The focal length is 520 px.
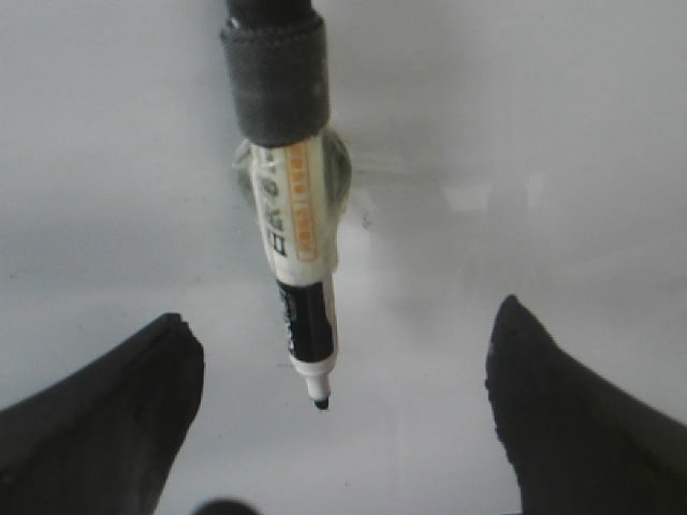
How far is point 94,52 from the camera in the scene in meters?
0.120

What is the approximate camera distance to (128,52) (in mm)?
121

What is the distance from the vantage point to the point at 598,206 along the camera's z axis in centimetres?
16.5

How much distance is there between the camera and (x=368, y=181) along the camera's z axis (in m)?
0.150

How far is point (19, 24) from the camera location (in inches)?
4.52

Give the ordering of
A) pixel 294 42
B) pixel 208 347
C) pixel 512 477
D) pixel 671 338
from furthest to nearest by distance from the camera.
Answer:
pixel 512 477 → pixel 671 338 → pixel 208 347 → pixel 294 42

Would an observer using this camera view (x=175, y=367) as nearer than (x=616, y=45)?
Yes

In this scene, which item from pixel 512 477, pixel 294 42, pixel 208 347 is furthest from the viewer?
pixel 512 477

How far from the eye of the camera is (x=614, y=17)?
0.128m

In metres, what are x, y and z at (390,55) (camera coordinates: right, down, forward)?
(0.011, -0.043, 0.128)

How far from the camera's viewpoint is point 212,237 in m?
0.157

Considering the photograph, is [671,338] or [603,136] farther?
[671,338]

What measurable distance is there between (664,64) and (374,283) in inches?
4.04

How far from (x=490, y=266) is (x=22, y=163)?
0.141 metres

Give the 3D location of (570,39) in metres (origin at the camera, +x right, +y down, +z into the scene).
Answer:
(0.055, -0.048, 0.130)

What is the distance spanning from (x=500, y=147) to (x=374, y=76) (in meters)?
0.043

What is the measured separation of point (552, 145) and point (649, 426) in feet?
0.306

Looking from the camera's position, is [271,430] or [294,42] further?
[271,430]

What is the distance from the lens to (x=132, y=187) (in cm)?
14.3

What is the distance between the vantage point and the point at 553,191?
0.159m

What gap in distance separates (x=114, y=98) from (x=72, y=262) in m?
0.057

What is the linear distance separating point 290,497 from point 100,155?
20.5 centimetres

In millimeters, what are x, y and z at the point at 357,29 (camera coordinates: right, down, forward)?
(3, -48, 124)
